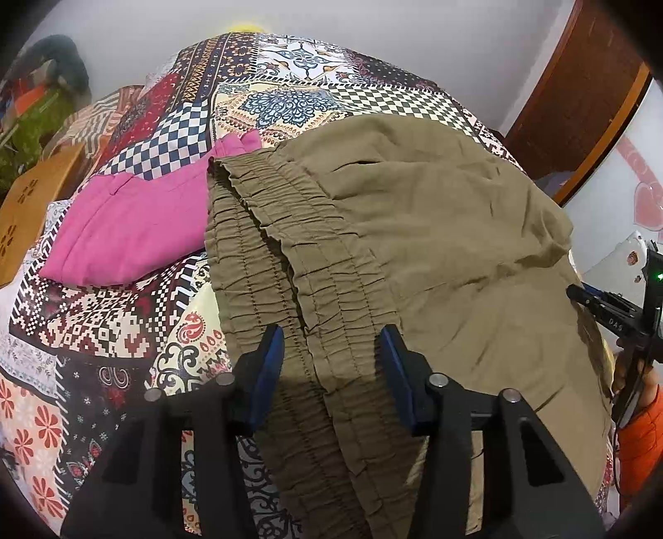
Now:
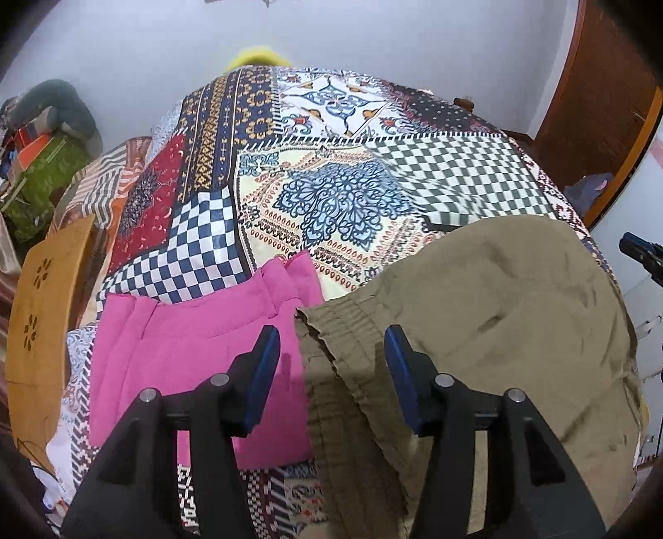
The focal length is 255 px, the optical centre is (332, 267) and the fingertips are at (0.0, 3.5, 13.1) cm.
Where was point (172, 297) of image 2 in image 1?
[145, 175]
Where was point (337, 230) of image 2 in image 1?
[281, 118]
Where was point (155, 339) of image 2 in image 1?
[124, 195]
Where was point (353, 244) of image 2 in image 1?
[291, 124]
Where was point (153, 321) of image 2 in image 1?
[126, 186]
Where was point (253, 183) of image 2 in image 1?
[226, 97]
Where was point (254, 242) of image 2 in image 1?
[219, 130]
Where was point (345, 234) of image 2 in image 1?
[286, 120]
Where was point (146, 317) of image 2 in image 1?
[121, 183]
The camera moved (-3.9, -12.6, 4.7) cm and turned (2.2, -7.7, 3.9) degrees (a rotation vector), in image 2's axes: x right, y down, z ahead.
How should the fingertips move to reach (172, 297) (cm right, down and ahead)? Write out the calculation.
Same point in image 1: (145, 175)
Lens distortion: too large to triangulate
Depth ≈ 23.9 cm
Right of the camera ≈ -17.7 cm
Down from the camera ≈ 3.3 cm
Offset = (right, down, depth) - fingertips = (-17.7, 3.3, 23.9) - (0.0, 3.5, 13.1) = (-17.7, -0.2, 10.8) cm
Between the fingers? no
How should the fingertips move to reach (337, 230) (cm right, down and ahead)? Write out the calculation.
Same point in image 1: (281, 118)
Lens distortion: too large to triangulate
Depth ≈ 22.0 cm
Right of the camera = (x - centre x) × depth / focal length = (337 - 332) × 22.0 / 255 = 0.4 cm
Down from the camera = (y - centre y) × depth / focal length = (230 - 267) × 22.0 / 255 = -3.2 cm
Offset = (right, down, depth) - fingertips = (0.4, -3.2, 22.0) - (0.0, 3.5, 13.1) = (0.4, -6.7, 8.9) cm
Between the fingers? no
